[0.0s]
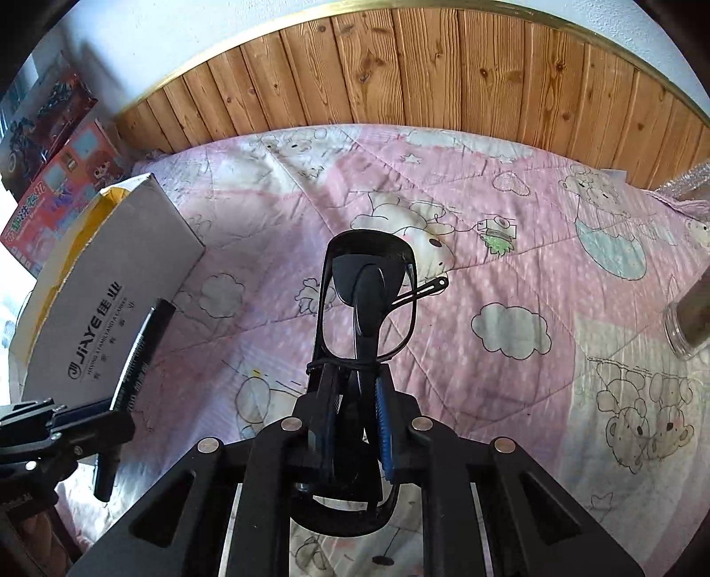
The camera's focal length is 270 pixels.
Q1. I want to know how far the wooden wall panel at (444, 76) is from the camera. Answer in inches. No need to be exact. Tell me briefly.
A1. I'd say 11 inches.

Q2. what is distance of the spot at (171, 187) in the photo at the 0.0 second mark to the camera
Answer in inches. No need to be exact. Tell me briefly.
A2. Estimated at 17 inches.

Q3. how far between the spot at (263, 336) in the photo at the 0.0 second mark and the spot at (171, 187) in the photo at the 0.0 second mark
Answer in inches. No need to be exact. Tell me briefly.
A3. Around 18 inches, point to point.

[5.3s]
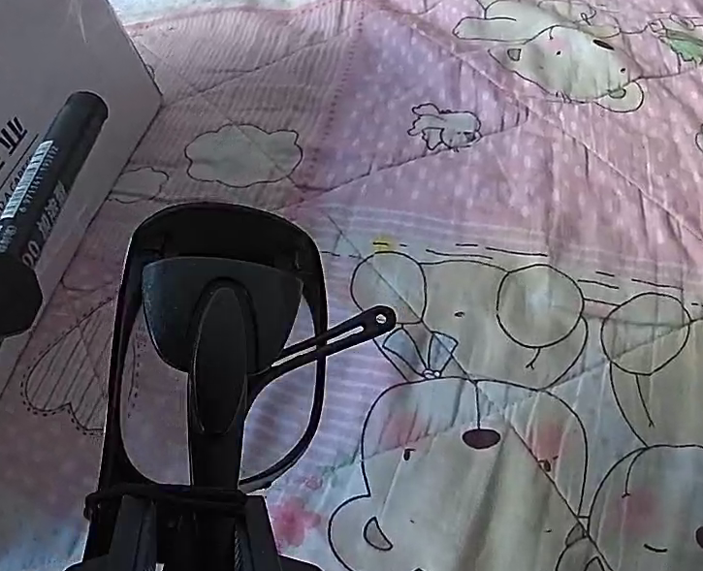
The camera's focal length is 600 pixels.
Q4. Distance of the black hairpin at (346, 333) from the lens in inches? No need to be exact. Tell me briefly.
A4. Around 7 inches.

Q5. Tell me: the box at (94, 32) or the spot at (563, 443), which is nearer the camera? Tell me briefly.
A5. I'd say the spot at (563, 443).

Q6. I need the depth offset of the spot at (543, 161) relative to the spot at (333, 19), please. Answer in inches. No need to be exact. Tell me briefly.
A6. Depth difference is -4 inches.

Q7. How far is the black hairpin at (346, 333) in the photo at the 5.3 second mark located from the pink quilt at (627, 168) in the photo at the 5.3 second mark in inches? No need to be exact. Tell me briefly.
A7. Around 6 inches.

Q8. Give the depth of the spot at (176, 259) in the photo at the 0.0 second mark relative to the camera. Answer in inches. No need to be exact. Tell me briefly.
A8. The depth is 10 inches.

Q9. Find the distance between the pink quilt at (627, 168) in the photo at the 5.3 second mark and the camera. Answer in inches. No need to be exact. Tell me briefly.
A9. Close to 10 inches.

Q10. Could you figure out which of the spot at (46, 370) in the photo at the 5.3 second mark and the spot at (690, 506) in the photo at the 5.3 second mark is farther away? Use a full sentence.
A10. That would be the spot at (46, 370) in the photo at the 5.3 second mark.

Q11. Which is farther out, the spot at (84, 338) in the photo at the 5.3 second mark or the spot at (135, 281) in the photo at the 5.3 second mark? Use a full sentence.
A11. The spot at (84, 338) in the photo at the 5.3 second mark, it's more distant.

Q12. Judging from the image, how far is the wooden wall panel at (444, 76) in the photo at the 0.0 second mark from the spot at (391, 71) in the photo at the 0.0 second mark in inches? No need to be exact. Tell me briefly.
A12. Roughly 3 inches in a straight line.

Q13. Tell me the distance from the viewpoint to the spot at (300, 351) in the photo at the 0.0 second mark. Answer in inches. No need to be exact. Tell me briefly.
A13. I'd say 8 inches.

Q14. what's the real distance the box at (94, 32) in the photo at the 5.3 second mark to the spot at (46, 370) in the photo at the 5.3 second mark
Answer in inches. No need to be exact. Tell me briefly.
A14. Estimated: 7 inches.

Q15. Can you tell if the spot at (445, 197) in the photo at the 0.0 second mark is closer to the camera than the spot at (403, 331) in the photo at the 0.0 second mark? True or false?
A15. False.

